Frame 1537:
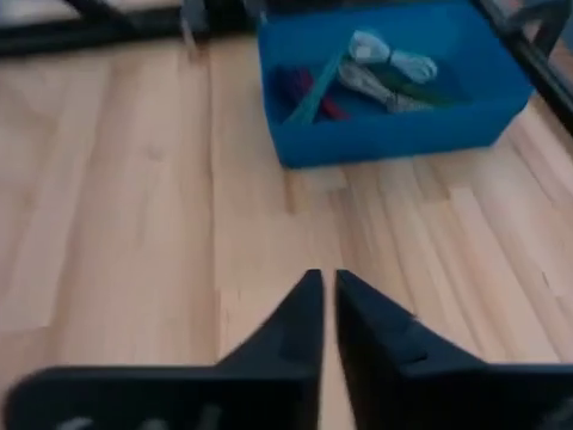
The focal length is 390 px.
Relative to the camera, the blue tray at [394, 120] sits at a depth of 36 centimetres.
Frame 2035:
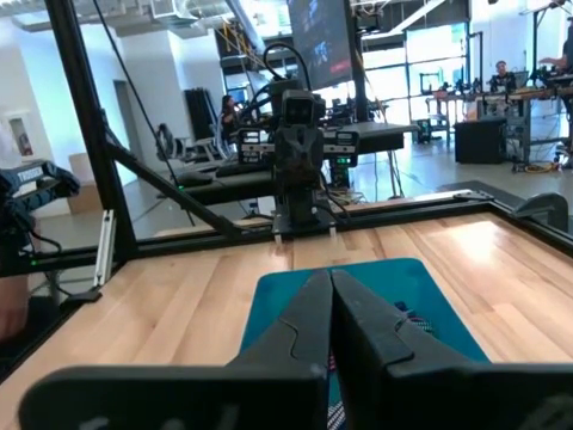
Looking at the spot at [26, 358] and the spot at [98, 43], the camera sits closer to the spot at [26, 358].
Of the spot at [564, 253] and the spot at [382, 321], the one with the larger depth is the spot at [564, 253].
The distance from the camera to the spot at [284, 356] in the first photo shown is 6 centimetres.
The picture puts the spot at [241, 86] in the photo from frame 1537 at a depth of 49 centimetres.
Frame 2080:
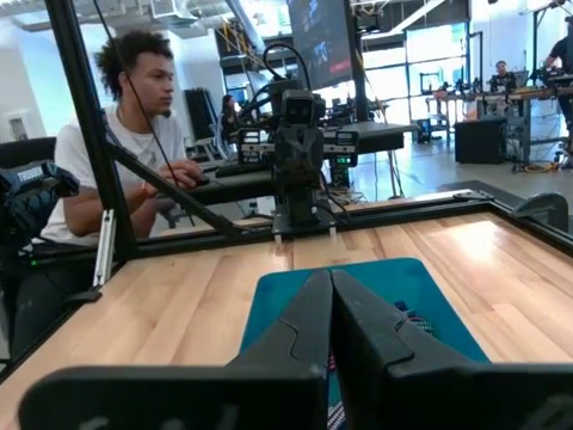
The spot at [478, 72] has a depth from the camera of 486 centimetres.
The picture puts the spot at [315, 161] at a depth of 59 centimetres.
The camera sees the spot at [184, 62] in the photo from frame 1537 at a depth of 53 centimetres.
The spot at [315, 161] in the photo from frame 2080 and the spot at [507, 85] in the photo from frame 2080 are 481 centimetres apart.
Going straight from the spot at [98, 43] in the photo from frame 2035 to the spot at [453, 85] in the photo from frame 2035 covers 450 centimetres.
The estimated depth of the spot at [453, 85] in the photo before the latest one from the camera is 494 centimetres.
